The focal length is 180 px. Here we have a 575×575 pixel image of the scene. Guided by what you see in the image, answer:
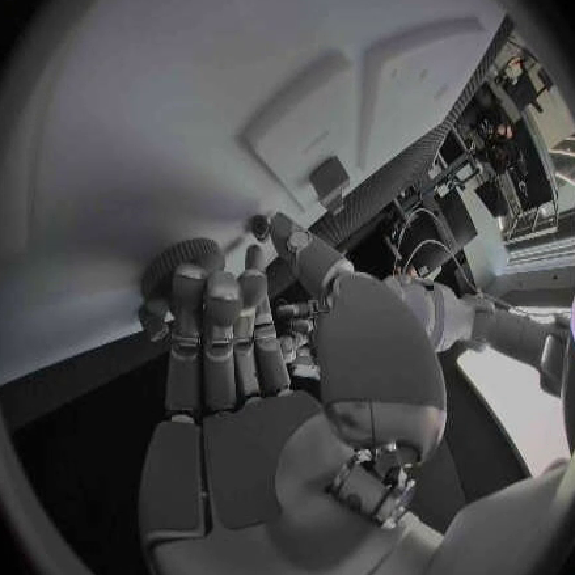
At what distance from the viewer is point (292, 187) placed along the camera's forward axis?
0.106 metres

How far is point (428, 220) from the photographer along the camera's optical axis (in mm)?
865

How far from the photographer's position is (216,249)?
111 millimetres

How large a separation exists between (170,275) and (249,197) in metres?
0.058

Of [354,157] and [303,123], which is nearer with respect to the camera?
[303,123]

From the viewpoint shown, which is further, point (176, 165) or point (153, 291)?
point (153, 291)

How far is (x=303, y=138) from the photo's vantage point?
0.246 feet

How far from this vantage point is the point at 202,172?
62mm

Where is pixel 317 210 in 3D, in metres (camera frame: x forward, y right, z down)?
(0.190, 0.034, -0.070)

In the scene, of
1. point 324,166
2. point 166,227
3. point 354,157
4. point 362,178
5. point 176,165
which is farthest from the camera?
point 362,178

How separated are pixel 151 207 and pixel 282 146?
6.1 cm

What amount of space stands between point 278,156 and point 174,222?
5.6 cm

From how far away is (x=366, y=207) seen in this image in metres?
0.345

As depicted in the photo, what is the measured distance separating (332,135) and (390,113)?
5.8 centimetres

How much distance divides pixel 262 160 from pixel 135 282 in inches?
3.49

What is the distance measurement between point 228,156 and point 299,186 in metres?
0.056

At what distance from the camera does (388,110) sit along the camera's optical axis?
0.284 feet

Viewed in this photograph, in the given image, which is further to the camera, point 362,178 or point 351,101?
point 362,178

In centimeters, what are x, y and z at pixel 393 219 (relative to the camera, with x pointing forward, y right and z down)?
(102.1, 71.1, -37.2)

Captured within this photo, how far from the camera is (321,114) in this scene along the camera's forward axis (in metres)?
0.068

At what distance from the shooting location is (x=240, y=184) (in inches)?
3.30

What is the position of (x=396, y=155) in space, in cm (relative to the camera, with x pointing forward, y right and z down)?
(17.3, 13.7, -13.6)

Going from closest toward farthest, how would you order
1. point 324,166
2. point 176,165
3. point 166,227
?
1. point 176,165
2. point 166,227
3. point 324,166
